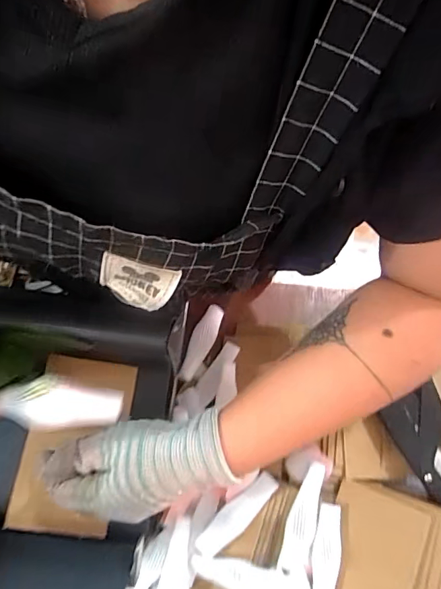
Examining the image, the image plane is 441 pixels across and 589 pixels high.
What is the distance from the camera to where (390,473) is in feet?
1.326

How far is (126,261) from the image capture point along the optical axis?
234 millimetres

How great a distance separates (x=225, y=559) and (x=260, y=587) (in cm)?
3.8

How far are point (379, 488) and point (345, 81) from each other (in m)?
0.357

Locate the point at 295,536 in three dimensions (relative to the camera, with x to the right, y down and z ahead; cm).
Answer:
(6.6, 21.1, 37.7)

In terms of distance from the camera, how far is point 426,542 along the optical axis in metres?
0.355

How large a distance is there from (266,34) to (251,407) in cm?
21.4

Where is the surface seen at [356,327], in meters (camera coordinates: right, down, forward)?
(0.090, 0.022, 0.286)

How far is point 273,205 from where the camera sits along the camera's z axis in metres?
0.222

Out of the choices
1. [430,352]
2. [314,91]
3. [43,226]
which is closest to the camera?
[314,91]

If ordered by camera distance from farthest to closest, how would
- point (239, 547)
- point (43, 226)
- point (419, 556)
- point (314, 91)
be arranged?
point (239, 547) > point (419, 556) > point (43, 226) > point (314, 91)

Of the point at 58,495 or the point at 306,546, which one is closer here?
the point at 58,495

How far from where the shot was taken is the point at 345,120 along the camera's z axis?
0.593 feet

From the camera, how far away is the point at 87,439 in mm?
305

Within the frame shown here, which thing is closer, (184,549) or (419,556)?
(419,556)

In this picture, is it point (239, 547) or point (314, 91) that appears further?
point (239, 547)

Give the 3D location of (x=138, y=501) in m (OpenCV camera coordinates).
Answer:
(-0.054, 0.136, 0.284)

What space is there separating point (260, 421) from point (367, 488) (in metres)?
0.188

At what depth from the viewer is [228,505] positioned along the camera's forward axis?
0.403m

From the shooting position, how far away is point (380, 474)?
406mm

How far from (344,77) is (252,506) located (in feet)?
1.191

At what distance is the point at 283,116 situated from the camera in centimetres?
18.3

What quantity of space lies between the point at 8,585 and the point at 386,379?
26.2 centimetres
